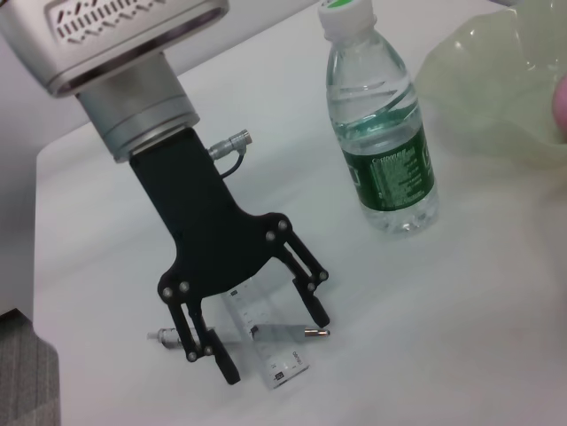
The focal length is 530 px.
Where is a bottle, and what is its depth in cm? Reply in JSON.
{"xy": [383, 151], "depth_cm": 36.1}
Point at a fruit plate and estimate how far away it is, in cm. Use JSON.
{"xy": [496, 80], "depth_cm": 49.9}
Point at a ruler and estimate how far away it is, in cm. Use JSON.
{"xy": [270, 342], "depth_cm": 38.1}
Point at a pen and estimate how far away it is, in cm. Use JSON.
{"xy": [297, 334], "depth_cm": 37.3}
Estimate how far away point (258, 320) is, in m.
0.396
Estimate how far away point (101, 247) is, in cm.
54.9
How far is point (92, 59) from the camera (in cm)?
25.1
